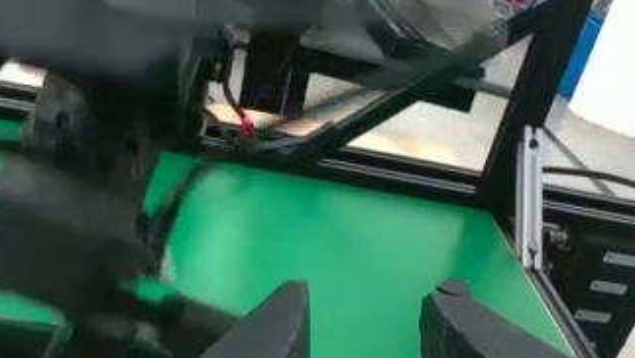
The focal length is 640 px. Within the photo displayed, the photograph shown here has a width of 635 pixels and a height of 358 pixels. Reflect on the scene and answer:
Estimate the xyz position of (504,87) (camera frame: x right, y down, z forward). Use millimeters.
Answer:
(312, -153, 1077)

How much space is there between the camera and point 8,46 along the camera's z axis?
184 mm

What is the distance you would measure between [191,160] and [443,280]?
283 millimetres

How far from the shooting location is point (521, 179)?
2.311 feet

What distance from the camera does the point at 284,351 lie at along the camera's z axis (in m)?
0.078

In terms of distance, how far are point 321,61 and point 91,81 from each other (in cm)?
89.9

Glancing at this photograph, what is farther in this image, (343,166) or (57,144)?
(343,166)

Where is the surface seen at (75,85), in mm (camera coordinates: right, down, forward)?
(-75, -29, 198)

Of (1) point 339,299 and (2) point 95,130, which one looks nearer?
(2) point 95,130

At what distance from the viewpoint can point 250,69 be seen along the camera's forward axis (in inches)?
42.51

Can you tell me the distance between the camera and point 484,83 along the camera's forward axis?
107.6cm

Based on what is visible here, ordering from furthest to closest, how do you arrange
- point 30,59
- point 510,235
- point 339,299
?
point 510,235, point 339,299, point 30,59

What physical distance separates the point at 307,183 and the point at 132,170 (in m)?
0.471

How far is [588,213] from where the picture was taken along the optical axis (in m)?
0.777

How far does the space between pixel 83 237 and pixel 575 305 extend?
0.741 m

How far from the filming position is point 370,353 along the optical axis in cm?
45.7

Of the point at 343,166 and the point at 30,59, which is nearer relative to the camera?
the point at 30,59

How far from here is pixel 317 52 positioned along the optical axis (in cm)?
106.6

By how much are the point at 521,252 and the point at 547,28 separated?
0.232m

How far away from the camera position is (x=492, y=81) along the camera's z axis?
1.077 m

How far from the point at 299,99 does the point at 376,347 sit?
0.711 m

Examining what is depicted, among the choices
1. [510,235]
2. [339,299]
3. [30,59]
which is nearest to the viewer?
[30,59]

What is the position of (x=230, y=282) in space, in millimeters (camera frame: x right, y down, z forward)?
(-68, 81, 494)
